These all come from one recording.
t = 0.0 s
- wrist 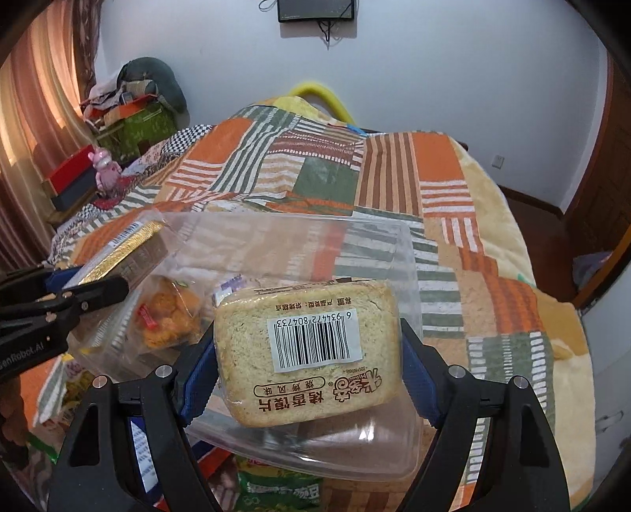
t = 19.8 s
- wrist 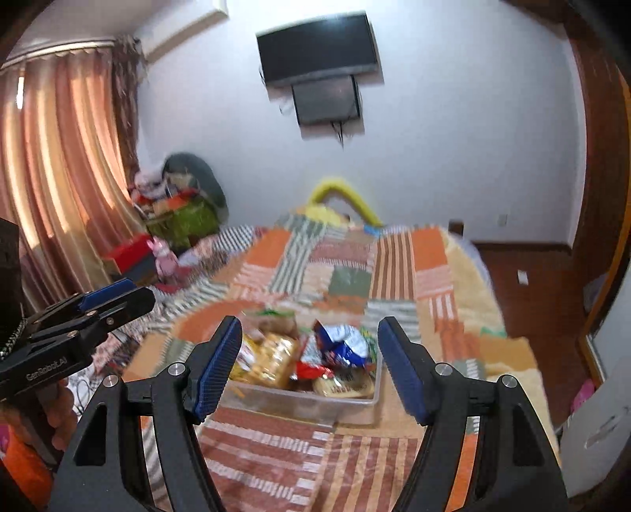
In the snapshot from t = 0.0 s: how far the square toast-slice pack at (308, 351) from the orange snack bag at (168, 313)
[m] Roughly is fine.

Straight line: 0.13 m.

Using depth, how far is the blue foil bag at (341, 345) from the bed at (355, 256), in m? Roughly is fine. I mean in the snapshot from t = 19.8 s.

My estimate is 0.46 m.

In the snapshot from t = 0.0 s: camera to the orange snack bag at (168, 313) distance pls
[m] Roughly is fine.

Close to 0.16 m.

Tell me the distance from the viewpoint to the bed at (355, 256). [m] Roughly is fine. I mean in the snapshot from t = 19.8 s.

It's roughly 0.72 m from the lens.

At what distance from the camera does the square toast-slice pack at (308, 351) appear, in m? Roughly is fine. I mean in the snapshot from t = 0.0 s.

That's 0.09 m.

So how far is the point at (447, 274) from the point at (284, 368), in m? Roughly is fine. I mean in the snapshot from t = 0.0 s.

Around 0.20 m.

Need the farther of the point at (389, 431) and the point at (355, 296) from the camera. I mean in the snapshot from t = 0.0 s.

The point at (389, 431) is more distant.

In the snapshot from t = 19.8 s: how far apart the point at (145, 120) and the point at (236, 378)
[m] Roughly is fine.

Looks like 2.43 m.

